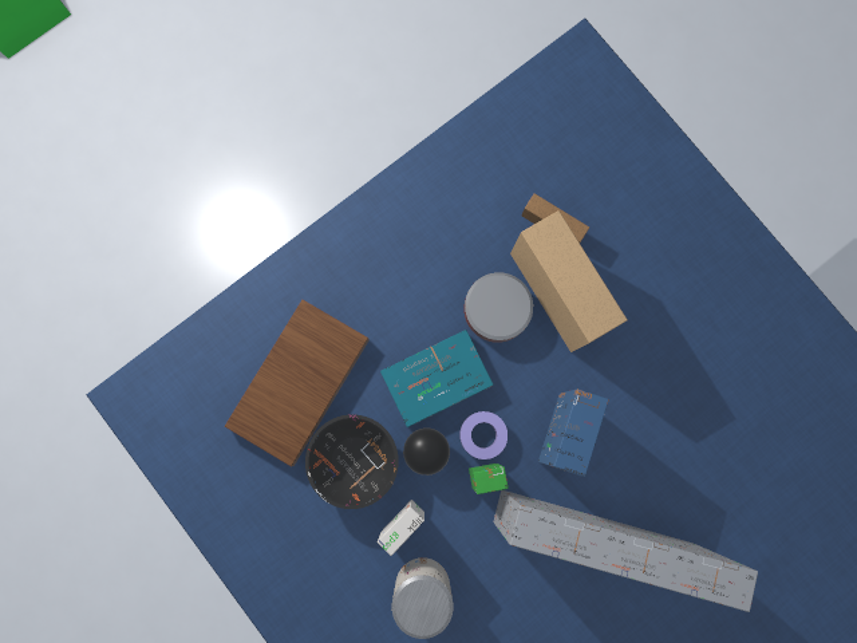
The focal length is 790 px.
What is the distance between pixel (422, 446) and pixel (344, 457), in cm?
11.0
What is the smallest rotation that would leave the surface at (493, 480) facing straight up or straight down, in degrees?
0
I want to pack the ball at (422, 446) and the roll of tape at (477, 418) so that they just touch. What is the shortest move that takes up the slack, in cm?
1.7
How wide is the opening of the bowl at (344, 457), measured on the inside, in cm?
10.3
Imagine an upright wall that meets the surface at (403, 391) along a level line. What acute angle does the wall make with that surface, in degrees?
90
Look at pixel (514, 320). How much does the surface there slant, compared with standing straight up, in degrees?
89
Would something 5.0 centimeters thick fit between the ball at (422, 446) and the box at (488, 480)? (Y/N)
N.
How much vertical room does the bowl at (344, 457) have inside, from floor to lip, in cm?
4.1
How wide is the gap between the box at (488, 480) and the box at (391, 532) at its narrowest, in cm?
6.6
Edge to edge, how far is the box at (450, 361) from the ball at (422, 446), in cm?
0.8
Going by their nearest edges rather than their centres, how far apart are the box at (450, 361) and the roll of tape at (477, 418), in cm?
2.1
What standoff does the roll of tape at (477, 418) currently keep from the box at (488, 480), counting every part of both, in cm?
0.8
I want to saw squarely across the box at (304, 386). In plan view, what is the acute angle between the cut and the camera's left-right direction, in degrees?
28
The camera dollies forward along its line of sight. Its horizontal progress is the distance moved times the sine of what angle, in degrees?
8
